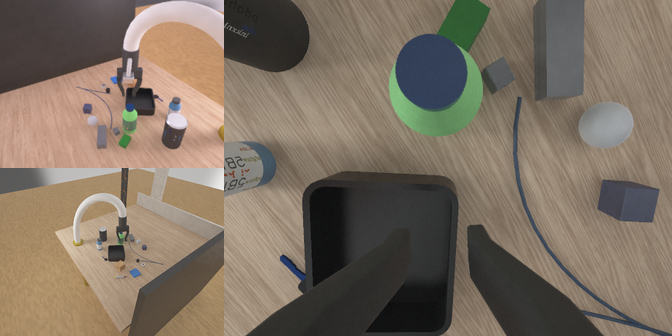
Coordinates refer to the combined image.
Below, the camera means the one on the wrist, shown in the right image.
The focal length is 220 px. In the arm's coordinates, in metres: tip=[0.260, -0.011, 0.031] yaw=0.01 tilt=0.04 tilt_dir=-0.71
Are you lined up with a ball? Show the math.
Ball: pixel (606, 125)
Spot straight below the gripper: (442, 195)
Gap right in the picture ≈ 0.142 m
Gap up in the picture ≈ 0.066 m
Picture right, in the arm's axes = (cos(yaw), sin(yaw)) = (cos(0.01), sin(0.01)) = (1.000, 0.010)
Picture up, in the arm's axes = (-sin(yaw), cos(yaw)) = (-0.010, 1.000)
Move = gap right × picture right + gap up × picture up = 0.142 × (1.000, 0.010) + 0.066 × (-0.010, 1.000) = (0.141, 0.067) m
Target = tip + move = (0.260, -0.011) + (0.141, 0.067) = (0.401, 0.056) m
Length of the move = √(0.141² + 0.067²) = 0.156 m
Lined up (within 0.02 m)? 0.156 ≥ 0.02, so no
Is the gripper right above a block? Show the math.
Block: pixel (497, 75)
Spot straight below the gripper: (442, 195)
Gap right in the picture ≈ 0.052 m
Gap up in the picture ≈ 0.110 m
Picture right, in the arm's axes = (cos(yaw), sin(yaw)) = (cos(0.01), sin(0.01)) = (1.000, 0.010)
Picture up, in the arm's axes = (-sin(yaw), cos(yaw)) = (-0.010, 1.000)
Move = gap right × picture right + gap up × picture up = 0.052 × (1.000, 0.010) + 0.110 × (-0.010, 1.000) = (0.051, 0.111) m
Target = tip + move = (0.260, -0.011) + (0.051, 0.111) = (0.311, 0.100) m
Length of the move = √(0.051² + 0.111²) = 0.122 m
Lined up (within 0.02 m)? 0.122 ≥ 0.02, so no
